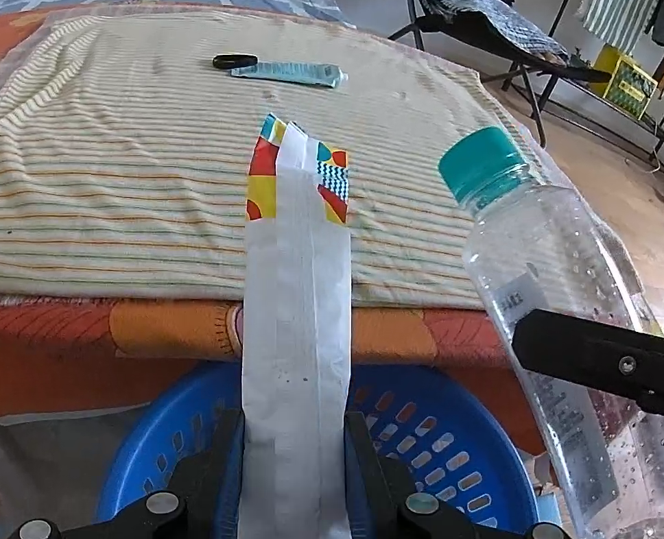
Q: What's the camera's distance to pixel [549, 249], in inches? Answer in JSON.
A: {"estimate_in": 4.9}
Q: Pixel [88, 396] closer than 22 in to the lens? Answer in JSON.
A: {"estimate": true}
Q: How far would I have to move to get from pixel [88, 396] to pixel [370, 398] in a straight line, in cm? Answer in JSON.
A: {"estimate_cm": 19.5}
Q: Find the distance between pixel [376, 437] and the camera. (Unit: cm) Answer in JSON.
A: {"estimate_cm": 31.4}
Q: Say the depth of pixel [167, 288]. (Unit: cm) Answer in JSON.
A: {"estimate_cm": 18.4}
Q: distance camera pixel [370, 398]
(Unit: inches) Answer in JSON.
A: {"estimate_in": 11.5}
